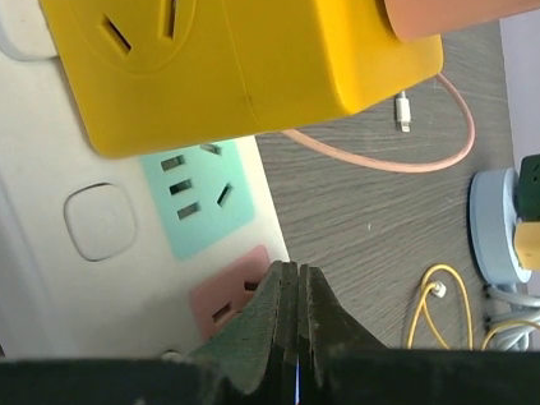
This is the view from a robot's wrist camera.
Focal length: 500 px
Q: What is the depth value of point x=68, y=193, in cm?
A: Somewhere near 10.3 cm.
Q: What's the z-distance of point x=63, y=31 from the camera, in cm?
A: It's about 10.0 cm away.
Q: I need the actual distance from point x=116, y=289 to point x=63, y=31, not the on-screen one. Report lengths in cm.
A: Close to 5.3 cm.
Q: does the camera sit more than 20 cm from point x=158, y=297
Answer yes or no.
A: No.
